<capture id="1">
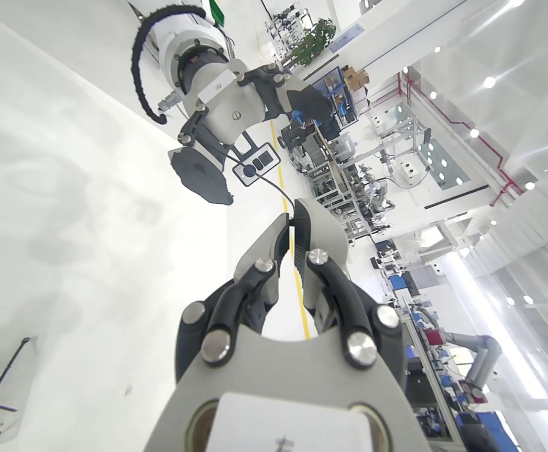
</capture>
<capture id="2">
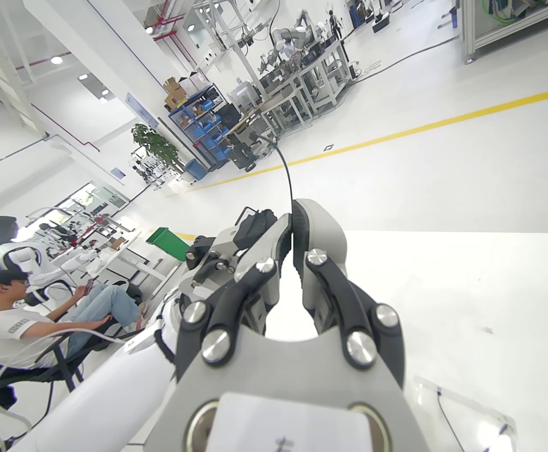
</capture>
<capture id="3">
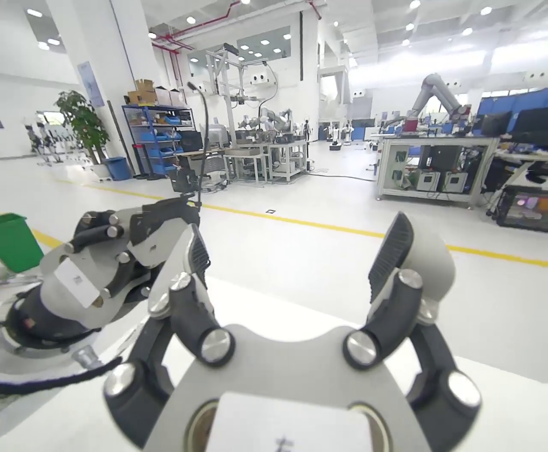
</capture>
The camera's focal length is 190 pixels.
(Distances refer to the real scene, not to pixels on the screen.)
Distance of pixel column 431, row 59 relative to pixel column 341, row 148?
About 3.51 metres.

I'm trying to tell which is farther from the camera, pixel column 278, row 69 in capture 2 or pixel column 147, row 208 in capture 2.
Pixel column 147, row 208 in capture 2, I'd say.

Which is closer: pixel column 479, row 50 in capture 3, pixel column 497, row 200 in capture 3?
Should be pixel column 497, row 200 in capture 3.

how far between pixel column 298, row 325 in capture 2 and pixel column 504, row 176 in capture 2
Looks like 1.47 metres.

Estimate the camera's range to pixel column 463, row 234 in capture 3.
About 2.06 metres from the camera.

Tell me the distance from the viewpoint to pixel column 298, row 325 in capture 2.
About 0.44 metres from the camera.

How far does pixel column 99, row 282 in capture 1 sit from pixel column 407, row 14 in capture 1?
It's about 6.70 metres.

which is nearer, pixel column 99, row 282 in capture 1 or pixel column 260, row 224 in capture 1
It looks like pixel column 99, row 282 in capture 1 is nearer.

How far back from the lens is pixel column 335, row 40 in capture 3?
Depth: 6.12 metres.

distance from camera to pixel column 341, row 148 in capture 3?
7.31 metres.

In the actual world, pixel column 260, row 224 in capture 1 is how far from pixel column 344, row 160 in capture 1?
Around 3.41 metres, point to point.

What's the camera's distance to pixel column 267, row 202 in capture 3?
Depth: 3.13 metres.

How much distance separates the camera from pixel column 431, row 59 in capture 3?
It's 5.74 metres away.

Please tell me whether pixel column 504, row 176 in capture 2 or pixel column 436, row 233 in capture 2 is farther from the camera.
Looks like pixel column 504, row 176 in capture 2.

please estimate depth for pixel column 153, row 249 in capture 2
Maybe 3.51 metres.

